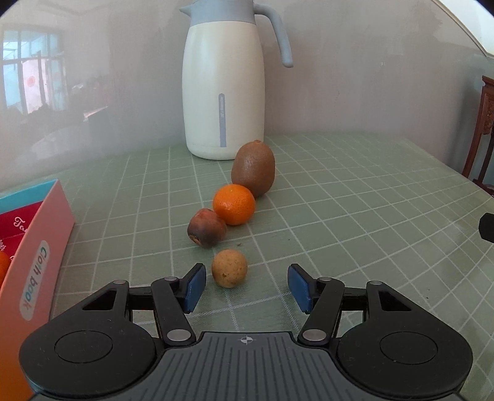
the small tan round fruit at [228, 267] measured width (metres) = 0.025
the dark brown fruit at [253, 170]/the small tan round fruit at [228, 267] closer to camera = small tan round fruit
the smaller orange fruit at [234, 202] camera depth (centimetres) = 20.0
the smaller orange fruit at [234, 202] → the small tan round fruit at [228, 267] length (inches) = 2.6
